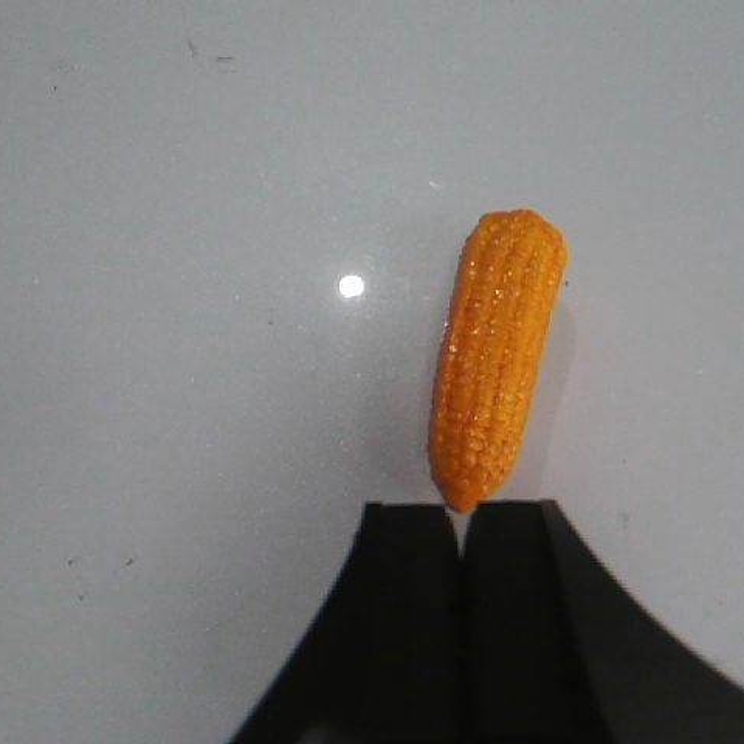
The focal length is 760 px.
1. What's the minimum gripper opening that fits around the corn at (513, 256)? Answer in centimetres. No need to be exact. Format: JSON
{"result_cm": 4}
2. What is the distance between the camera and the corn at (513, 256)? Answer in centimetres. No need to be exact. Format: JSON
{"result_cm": 32}
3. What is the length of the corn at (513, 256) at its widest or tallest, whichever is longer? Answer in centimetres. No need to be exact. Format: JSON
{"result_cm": 13}
